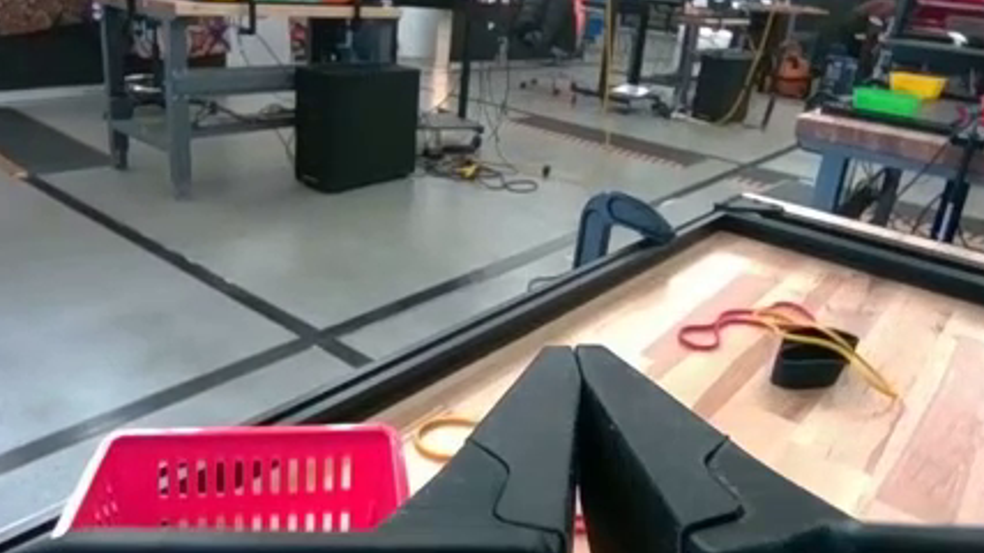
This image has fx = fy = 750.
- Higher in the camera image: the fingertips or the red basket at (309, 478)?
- the fingertips
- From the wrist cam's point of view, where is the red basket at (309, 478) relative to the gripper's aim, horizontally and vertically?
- left 91 mm; down 129 mm
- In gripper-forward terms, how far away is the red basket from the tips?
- about 151 mm
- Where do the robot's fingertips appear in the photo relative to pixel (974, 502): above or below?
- above
